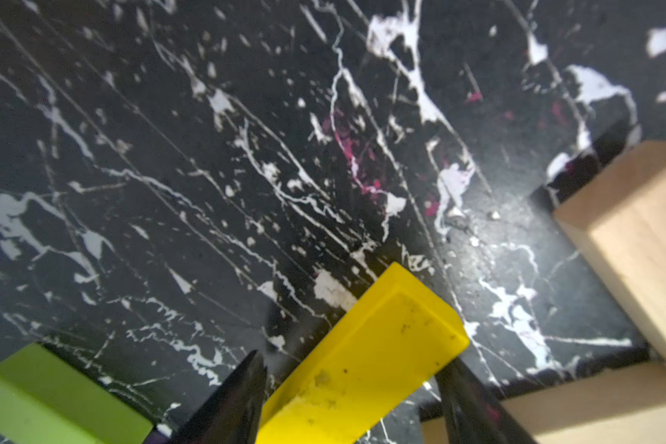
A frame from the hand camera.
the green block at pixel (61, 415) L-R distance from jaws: Left by 0.12 m.
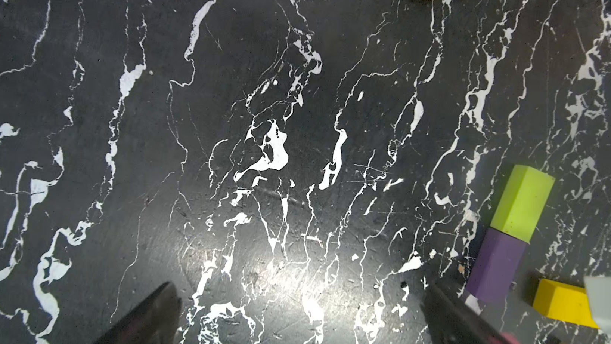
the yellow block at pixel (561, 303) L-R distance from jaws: Right by 0.24 m.
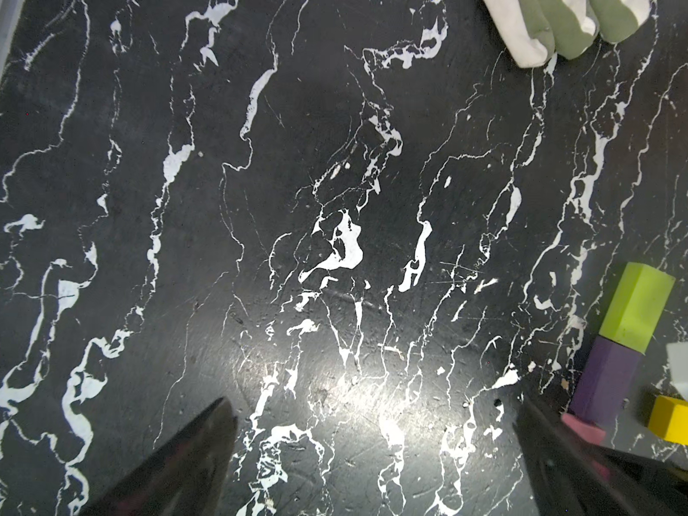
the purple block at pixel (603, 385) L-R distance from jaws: Right by 0.17 m.
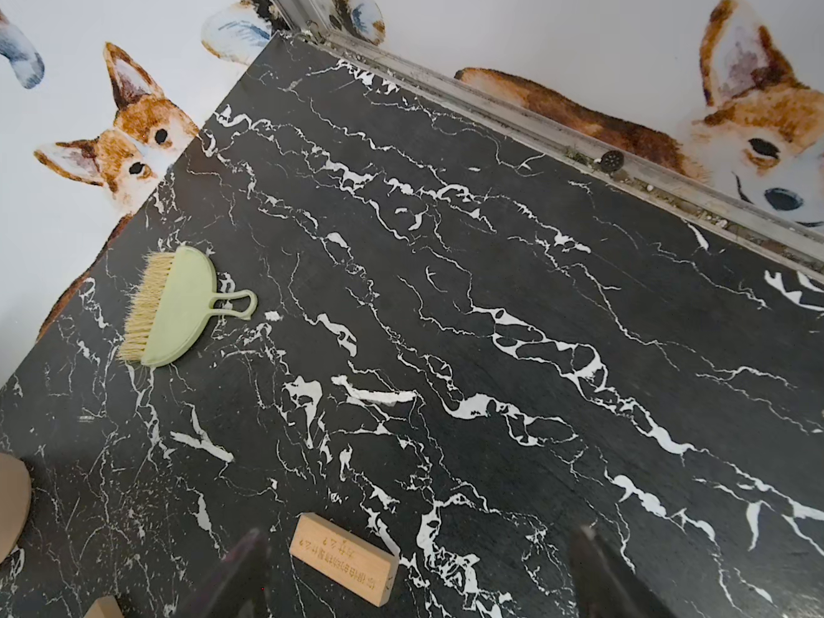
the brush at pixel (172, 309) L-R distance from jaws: Left by 0.25 m.
